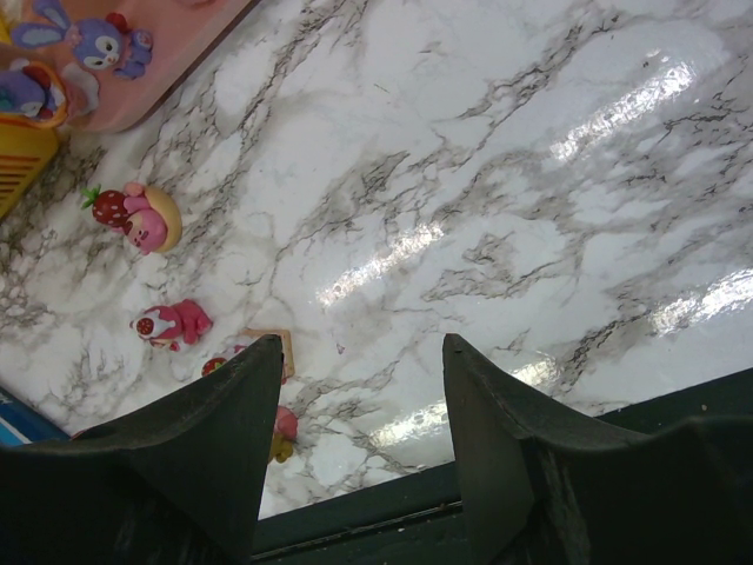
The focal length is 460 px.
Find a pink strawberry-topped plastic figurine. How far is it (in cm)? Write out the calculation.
Position in the image: (177, 326)
Endpoints: (151, 343), (196, 304)
Size in the image = √((196 - 151)² + (343 - 304)²) = 60 px
True size ≈ 5.0 cm
Depth = focal length · true size / size in the image = 460 · 5.0 / 60 = 38.3 cm
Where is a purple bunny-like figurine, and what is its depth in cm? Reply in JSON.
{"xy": [100, 41], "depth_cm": 32.1}
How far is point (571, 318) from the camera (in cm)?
28.5
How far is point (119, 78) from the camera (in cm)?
37.3
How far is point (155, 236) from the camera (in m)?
0.389
